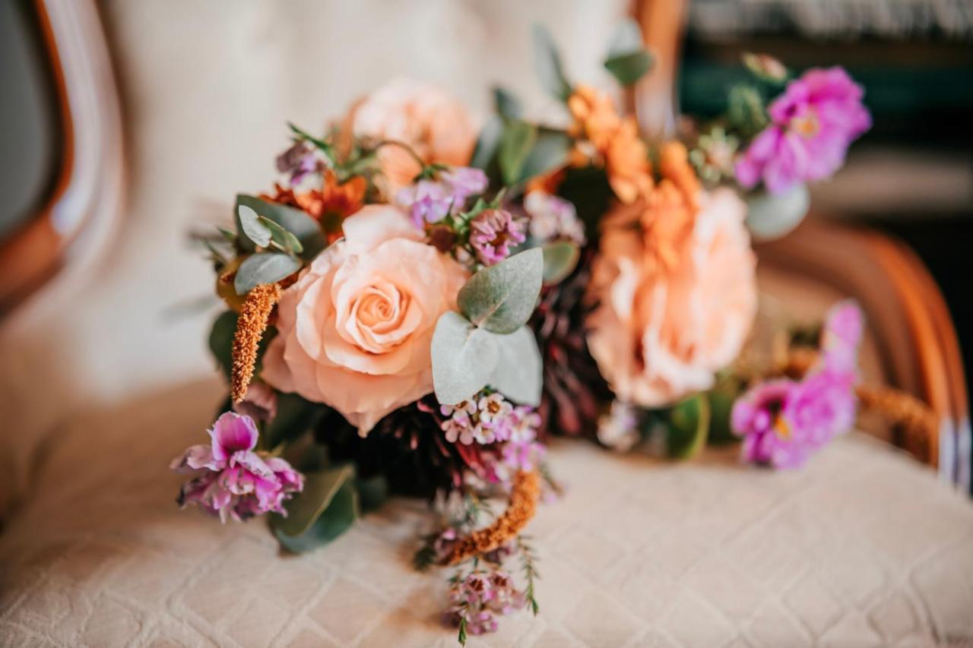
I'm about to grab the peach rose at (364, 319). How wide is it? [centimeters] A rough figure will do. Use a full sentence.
A gripper closing on the peach rose at (364, 319) needs an opening of about 8 cm.

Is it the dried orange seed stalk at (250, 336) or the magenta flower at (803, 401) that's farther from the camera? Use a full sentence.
Out of the dried orange seed stalk at (250, 336) and the magenta flower at (803, 401), the one further from the camera is the magenta flower.

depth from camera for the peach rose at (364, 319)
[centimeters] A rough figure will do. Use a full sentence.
From the lens, the peach rose at (364, 319) is about 36 cm away.

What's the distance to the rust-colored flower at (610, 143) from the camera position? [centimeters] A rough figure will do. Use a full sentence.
The camera sees the rust-colored flower at (610, 143) at a depth of 44 cm.

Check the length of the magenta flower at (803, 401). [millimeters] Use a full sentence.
The length of the magenta flower at (803, 401) is about 88 mm.

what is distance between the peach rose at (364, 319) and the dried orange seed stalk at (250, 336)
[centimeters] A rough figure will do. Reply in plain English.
Straight-line distance, the peach rose at (364, 319) to the dried orange seed stalk at (250, 336): 4 cm.

